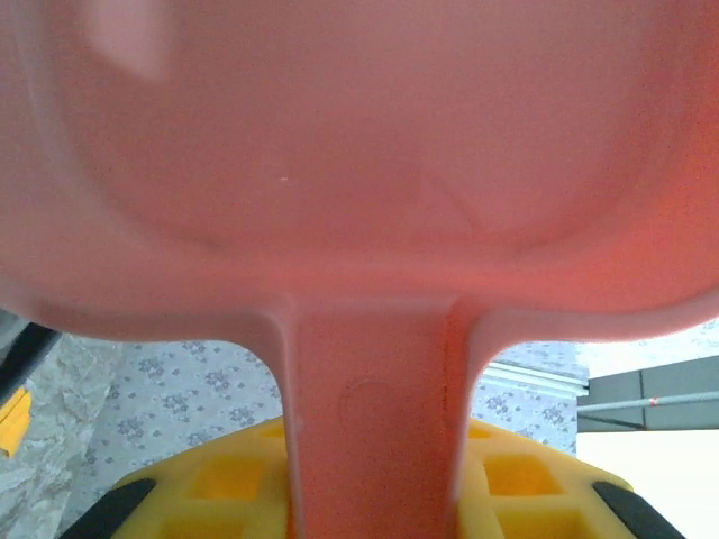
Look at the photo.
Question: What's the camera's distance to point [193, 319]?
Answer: approx. 6.1cm

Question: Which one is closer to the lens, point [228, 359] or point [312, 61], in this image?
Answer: point [312, 61]

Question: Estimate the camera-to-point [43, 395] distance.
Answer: approx. 55.8cm

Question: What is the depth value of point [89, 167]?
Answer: approx. 8.3cm

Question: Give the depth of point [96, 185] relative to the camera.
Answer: approx. 8.3cm

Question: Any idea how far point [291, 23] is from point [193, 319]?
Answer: approx. 5.6cm

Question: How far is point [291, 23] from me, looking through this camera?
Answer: approx. 7.9cm

